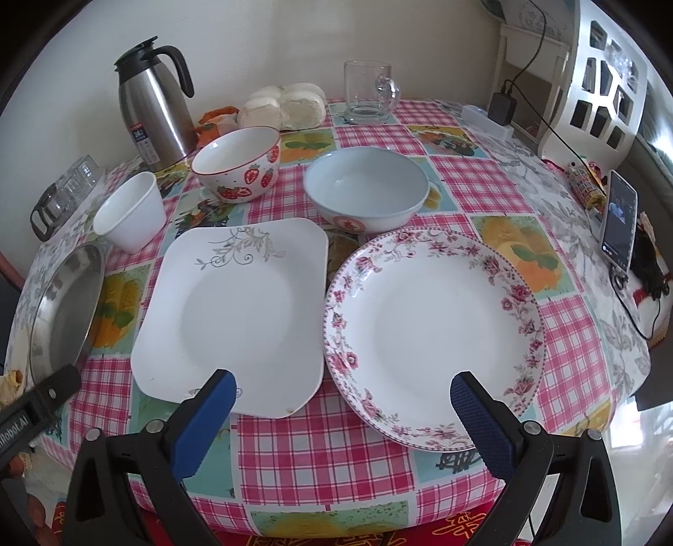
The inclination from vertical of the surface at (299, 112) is 5 deg.
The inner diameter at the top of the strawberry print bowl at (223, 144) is 0.11 metres.
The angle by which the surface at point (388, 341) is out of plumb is 84 deg.
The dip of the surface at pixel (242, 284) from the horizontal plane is 1 deg.
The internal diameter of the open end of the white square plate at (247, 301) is 0.18 metres.
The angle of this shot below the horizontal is 56 deg.
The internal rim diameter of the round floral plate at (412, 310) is 0.17 metres.
